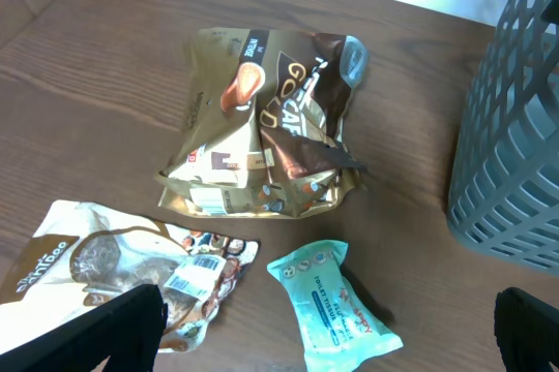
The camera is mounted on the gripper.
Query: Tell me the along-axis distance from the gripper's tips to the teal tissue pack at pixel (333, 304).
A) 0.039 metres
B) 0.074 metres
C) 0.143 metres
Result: C) 0.143 metres
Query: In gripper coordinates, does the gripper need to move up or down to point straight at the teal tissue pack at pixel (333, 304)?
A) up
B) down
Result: B) down
